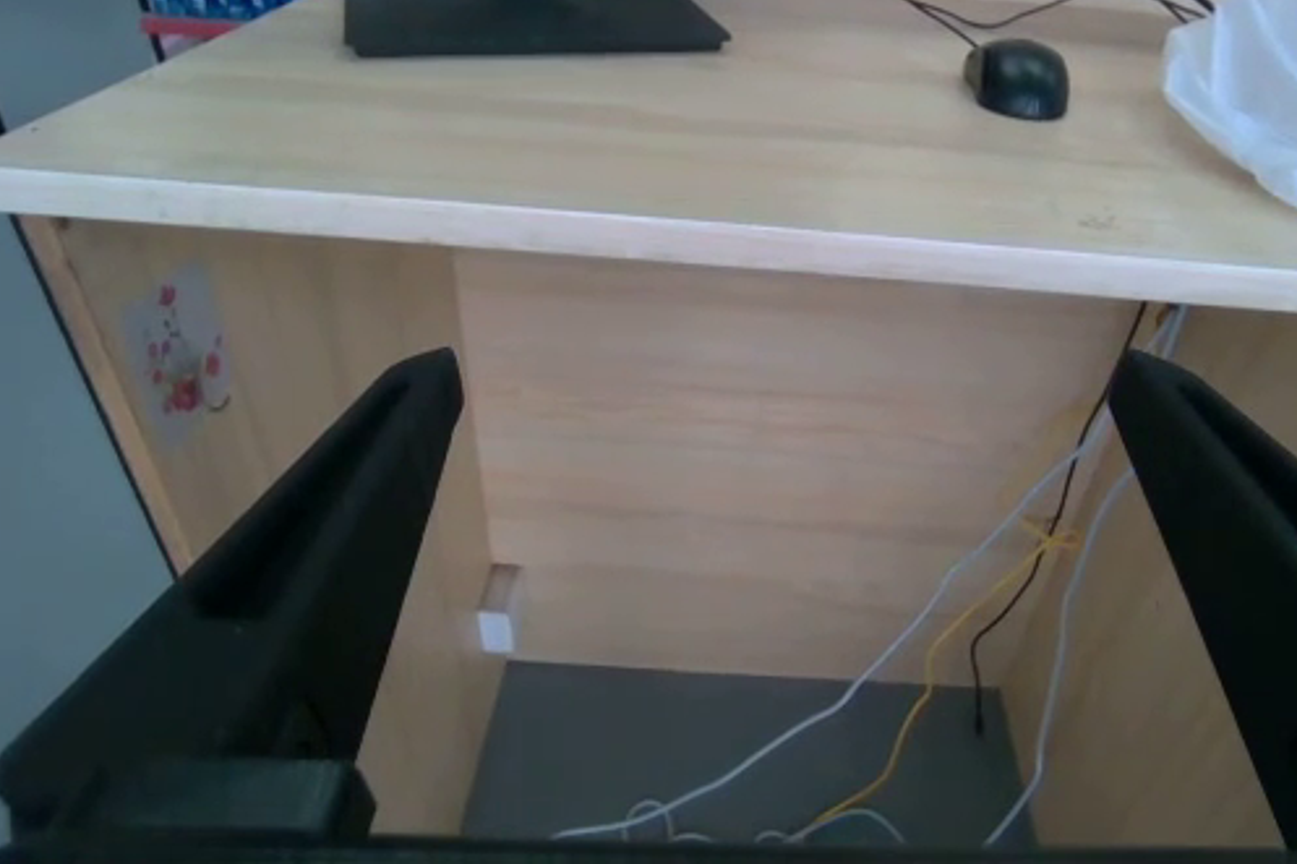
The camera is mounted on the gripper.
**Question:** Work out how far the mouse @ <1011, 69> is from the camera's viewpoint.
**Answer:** 18.2 in

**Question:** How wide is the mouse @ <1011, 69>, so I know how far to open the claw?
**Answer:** 2.2 in

